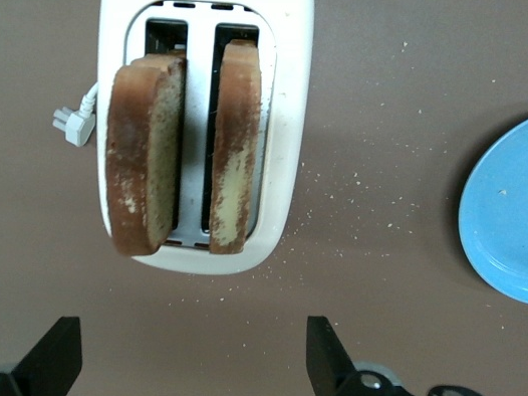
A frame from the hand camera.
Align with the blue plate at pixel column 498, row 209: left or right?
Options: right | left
right

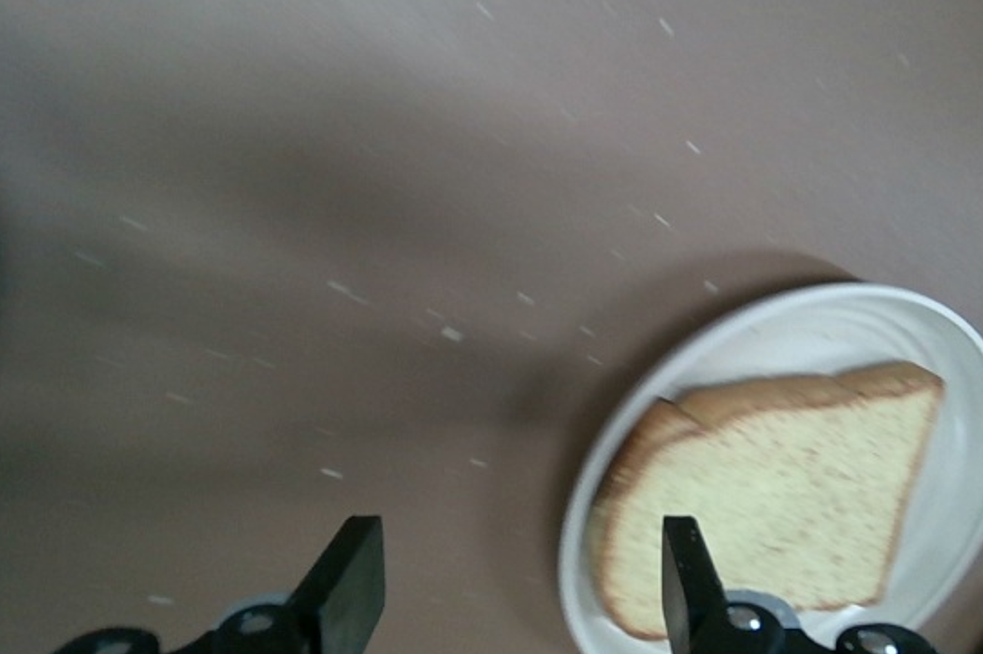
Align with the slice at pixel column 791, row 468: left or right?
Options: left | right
right

